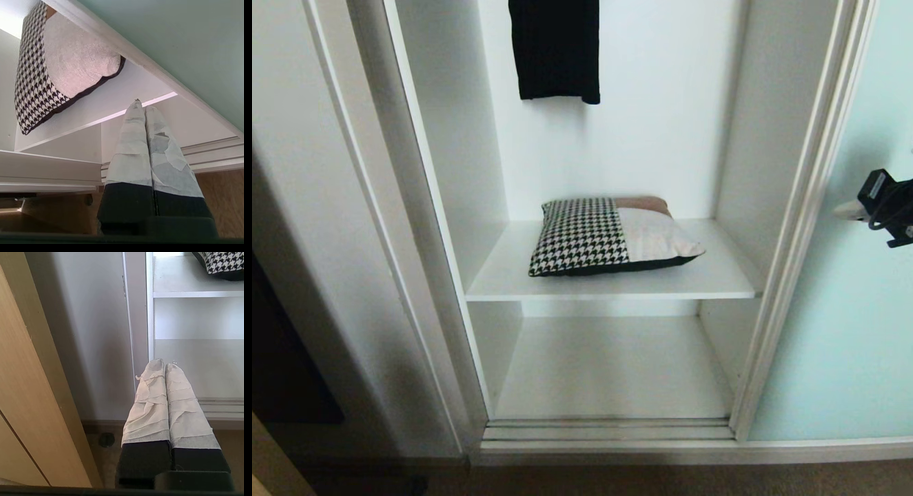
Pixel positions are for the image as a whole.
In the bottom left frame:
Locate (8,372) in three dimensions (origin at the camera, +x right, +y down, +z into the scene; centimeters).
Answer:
(-18.5, -0.2, 37.9)

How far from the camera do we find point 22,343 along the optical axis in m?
0.318

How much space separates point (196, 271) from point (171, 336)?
51.1 cm

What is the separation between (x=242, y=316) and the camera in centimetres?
112.0

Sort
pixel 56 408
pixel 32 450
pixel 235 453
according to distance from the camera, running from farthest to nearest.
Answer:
1. pixel 235 453
2. pixel 32 450
3. pixel 56 408

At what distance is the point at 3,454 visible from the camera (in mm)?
650

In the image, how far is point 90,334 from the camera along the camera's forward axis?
645 millimetres

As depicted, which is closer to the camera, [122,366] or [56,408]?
[56,408]

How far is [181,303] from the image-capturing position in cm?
113.8

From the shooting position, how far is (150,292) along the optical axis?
2.159ft

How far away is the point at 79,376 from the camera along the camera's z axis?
2.502 ft

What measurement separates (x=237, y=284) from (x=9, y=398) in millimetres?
700

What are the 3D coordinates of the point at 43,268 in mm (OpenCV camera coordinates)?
(-184, -248, 540)

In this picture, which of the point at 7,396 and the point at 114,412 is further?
the point at 114,412

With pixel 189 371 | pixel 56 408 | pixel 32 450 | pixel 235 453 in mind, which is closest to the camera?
pixel 56 408

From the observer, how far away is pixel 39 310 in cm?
31.5

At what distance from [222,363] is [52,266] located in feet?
2.895

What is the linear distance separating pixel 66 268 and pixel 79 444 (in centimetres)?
40.9

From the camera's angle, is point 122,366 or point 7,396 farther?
point 122,366

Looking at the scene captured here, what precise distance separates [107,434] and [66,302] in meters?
0.554

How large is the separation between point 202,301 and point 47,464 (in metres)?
1.007

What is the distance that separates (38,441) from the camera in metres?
0.526

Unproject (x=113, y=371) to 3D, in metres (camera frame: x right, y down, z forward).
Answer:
(-0.024, -0.008, 0.732)
